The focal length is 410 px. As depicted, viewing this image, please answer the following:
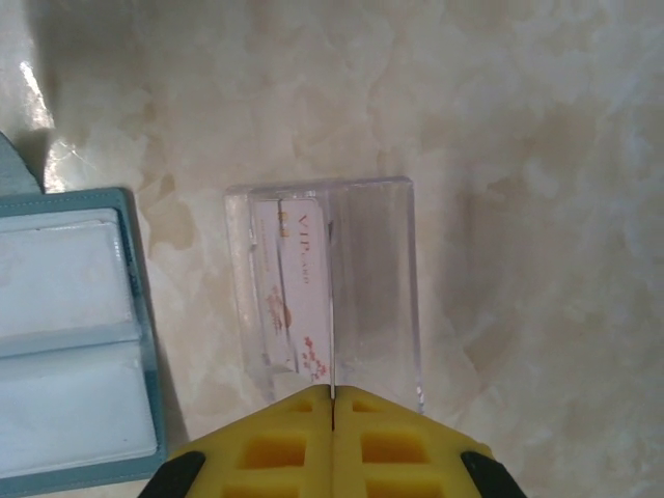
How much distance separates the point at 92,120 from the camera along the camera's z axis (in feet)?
0.665

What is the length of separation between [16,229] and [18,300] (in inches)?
1.41

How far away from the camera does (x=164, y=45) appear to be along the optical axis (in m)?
0.200

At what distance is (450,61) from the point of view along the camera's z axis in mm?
213

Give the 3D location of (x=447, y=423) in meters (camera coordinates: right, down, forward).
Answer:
(0.070, 0.104, 0.247)

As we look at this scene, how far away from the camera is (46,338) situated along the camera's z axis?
0.688ft

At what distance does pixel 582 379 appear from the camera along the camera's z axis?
0.820 feet

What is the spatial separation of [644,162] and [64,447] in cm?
35.5

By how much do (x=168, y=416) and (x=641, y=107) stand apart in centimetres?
31.9

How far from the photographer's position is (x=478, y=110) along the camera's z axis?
21.8 cm

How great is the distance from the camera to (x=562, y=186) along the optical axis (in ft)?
0.750

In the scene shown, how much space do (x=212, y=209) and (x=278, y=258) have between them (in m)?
0.048

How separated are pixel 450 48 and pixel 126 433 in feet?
0.870

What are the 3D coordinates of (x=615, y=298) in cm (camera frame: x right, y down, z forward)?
(17.1, 2.7, 24.3)

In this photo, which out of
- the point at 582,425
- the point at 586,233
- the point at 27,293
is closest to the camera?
the point at 27,293

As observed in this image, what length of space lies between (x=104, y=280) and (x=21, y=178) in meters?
0.064

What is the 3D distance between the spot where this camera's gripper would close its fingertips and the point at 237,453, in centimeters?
3.3

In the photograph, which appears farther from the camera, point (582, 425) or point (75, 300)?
point (582, 425)

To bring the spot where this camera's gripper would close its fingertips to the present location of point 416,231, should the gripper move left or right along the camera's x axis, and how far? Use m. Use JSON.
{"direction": "right", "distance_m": 0.046}

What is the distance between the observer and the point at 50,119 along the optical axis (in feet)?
0.660

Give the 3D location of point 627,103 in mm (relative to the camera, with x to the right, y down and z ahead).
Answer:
(164, -83, 224)

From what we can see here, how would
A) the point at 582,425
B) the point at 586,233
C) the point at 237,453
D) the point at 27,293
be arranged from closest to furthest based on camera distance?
1. the point at 237,453
2. the point at 27,293
3. the point at 586,233
4. the point at 582,425

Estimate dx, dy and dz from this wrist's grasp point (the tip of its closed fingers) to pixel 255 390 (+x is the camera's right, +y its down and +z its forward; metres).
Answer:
(-0.044, 0.043, 0.140)

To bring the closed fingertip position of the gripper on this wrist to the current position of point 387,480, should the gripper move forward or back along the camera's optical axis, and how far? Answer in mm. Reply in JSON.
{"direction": "back", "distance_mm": 36}

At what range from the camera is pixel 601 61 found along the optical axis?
0.720ft

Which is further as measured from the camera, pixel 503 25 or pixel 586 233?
pixel 586 233

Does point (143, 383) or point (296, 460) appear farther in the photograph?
point (143, 383)
